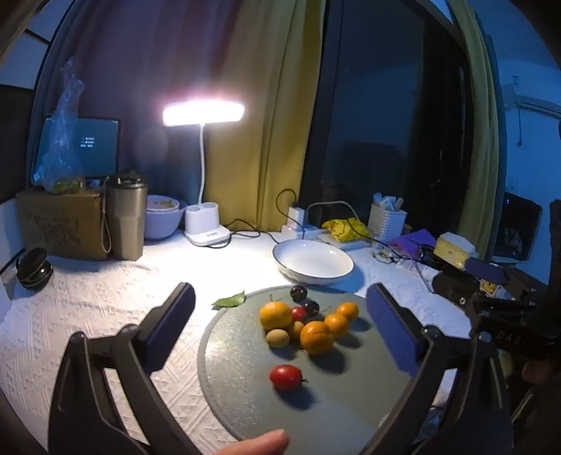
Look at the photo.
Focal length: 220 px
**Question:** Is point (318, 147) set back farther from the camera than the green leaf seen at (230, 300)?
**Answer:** Yep.

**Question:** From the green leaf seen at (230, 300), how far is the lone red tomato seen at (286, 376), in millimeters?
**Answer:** 169 mm

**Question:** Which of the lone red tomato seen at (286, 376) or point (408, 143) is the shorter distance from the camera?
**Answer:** Pretty sure it's the lone red tomato seen at (286, 376).

